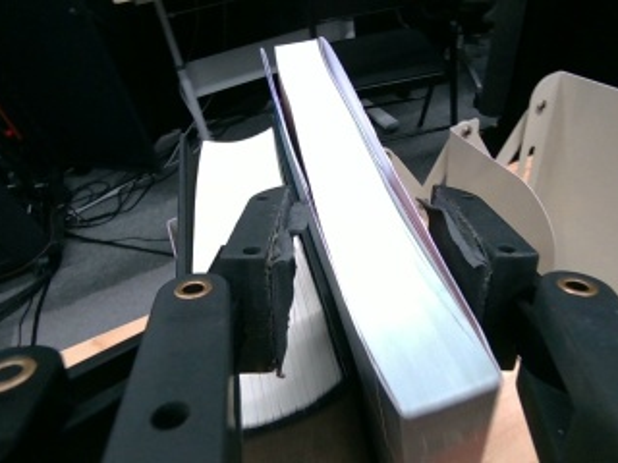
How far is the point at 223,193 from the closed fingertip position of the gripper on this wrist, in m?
0.073

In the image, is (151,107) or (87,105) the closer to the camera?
(87,105)

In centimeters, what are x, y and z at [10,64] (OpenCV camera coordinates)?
(-102.4, -57.5, 149.6)

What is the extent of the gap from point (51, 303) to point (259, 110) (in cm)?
129.2

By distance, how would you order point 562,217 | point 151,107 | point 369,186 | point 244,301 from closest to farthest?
point 244,301 → point 369,186 → point 562,217 → point 151,107

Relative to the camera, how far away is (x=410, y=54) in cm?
137.8

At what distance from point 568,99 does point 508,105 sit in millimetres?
1215

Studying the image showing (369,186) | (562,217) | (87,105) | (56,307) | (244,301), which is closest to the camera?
(244,301)

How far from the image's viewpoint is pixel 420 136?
1.715 metres

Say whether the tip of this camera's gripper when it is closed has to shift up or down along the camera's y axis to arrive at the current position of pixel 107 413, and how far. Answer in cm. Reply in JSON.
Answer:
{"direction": "down", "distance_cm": 2.6}

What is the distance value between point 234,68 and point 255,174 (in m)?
1.782

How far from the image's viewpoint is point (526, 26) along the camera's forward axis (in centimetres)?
116.9

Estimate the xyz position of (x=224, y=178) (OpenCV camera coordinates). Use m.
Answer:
(-0.034, -0.021, 0.172)

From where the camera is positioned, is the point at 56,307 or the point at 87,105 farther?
the point at 87,105

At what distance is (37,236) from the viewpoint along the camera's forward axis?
139.4cm

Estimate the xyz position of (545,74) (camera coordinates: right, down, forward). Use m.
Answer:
(0.747, -0.497, 1.273)

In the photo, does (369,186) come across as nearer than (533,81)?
Yes

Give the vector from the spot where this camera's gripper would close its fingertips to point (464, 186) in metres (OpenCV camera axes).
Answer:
(0.089, -0.033, 0.167)

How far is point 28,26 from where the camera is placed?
1356 mm

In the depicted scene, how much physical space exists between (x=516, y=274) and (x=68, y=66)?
1.660m

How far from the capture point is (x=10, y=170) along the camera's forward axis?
1.441 metres

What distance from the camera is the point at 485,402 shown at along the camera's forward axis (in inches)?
2.59

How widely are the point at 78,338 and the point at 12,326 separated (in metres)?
0.246

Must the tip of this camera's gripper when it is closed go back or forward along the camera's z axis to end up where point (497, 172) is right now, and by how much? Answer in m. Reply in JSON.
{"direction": "forward", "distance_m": 0.133}

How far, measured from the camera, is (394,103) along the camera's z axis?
1964mm

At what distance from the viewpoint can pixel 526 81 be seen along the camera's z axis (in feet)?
4.230

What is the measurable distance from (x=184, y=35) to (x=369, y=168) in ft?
6.178
